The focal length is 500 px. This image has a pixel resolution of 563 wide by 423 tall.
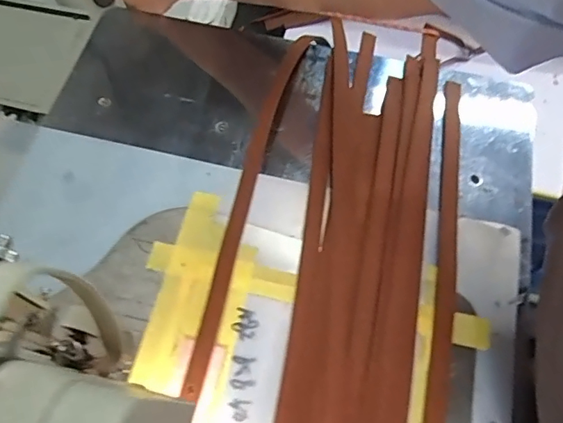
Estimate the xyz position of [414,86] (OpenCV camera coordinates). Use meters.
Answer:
(0.132, -0.124, 0.494)

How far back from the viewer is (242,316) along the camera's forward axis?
39.4 cm

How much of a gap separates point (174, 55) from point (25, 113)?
0.161 metres

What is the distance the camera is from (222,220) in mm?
424

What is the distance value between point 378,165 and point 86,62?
30.6cm

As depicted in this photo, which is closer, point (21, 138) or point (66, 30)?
point (21, 138)

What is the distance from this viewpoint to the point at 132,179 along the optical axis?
0.457 meters

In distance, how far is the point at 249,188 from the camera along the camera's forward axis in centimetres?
44.1

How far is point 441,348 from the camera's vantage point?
1.265 ft

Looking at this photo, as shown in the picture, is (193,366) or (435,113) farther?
(435,113)

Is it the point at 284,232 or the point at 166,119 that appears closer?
the point at 284,232

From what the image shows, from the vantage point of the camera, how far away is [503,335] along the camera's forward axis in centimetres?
39.1

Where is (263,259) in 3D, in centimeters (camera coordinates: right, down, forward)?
(-1.5, 4.0, 41.2)

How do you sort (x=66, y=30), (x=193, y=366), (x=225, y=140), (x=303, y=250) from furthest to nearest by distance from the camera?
1. (x=66, y=30)
2. (x=225, y=140)
3. (x=303, y=250)
4. (x=193, y=366)

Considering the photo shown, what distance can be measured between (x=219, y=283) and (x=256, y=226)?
58 mm

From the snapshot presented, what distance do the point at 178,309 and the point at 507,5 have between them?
309mm

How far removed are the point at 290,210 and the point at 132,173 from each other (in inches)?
5.93

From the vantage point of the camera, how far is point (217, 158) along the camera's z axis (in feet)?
1.497

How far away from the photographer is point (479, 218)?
435mm

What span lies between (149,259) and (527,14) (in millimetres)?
321

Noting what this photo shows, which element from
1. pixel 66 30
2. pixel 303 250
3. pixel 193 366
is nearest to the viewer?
pixel 193 366

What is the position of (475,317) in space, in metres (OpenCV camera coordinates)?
(0.155, 0.084, 0.395)

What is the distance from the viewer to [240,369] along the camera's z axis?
1.239 feet
